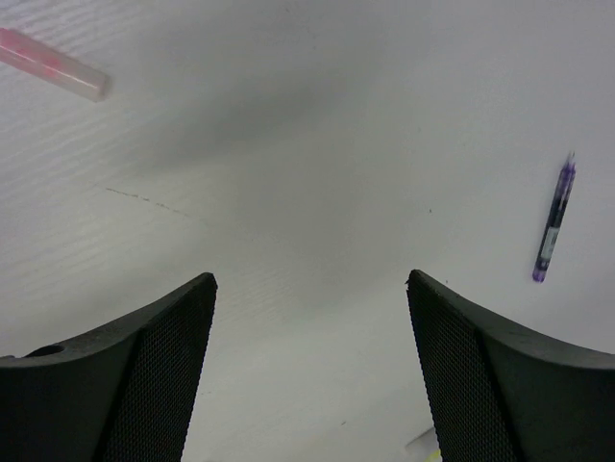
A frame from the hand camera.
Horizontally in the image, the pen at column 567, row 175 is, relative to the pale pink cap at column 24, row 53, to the right.
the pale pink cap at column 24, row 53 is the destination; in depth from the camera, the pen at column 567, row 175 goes closer
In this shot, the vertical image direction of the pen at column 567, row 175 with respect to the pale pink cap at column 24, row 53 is down.
